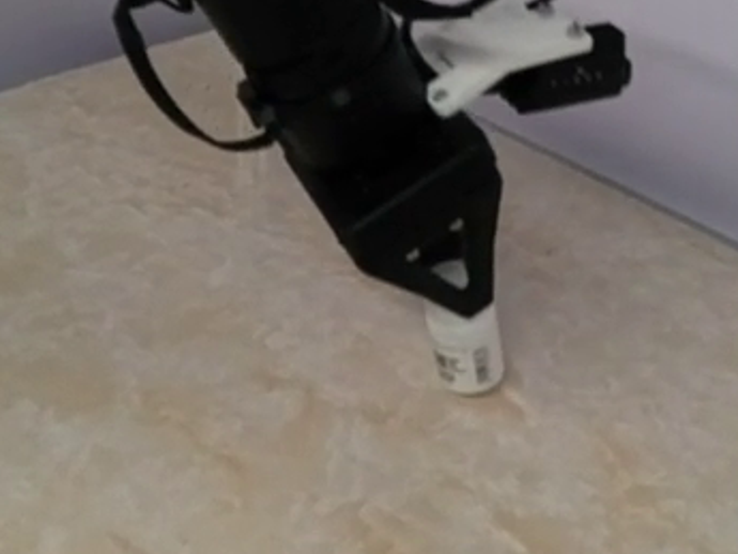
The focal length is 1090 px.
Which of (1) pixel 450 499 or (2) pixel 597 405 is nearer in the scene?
(1) pixel 450 499

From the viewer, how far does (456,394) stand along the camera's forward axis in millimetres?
517

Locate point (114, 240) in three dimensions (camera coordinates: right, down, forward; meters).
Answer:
(-0.144, -0.021, 0.611)

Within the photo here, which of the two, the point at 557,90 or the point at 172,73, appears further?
the point at 172,73

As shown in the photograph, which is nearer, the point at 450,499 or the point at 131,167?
the point at 450,499

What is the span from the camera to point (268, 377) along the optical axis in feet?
1.70

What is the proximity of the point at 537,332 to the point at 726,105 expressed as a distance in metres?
0.22

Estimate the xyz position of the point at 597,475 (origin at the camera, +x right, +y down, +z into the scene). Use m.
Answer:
(0.102, 0.088, 0.475)

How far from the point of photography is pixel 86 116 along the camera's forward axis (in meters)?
0.74

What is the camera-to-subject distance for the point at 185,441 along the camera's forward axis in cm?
47.9

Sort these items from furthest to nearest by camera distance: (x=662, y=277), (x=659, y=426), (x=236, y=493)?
(x=662, y=277) > (x=659, y=426) > (x=236, y=493)

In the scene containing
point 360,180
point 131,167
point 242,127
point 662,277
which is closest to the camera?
point 360,180

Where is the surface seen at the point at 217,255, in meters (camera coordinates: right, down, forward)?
(-0.085, -0.012, 0.605)

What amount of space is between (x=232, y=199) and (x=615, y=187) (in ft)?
0.84

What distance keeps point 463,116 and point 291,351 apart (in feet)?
0.57

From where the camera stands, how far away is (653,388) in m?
0.53

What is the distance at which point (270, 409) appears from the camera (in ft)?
1.65

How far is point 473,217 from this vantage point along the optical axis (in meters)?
0.43

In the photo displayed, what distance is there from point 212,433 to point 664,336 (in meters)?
0.24

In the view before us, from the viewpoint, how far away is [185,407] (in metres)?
0.50

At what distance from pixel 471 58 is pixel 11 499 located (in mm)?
261

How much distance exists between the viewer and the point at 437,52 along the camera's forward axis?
41.2 cm

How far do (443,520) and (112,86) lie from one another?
468 mm
